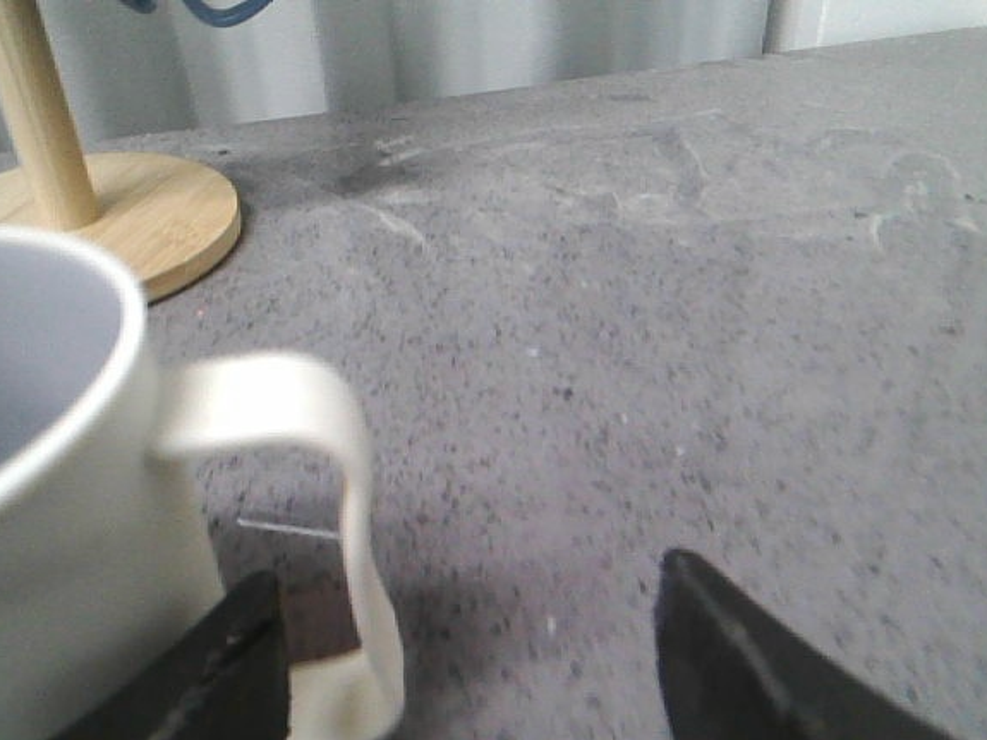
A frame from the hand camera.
The depth of the cup seen at (66, 565) is 99 mm.
Pointing the fingers straight at the cup seen at (66, 565) calls for a shift of 48 mm to the left and 17 mm up.
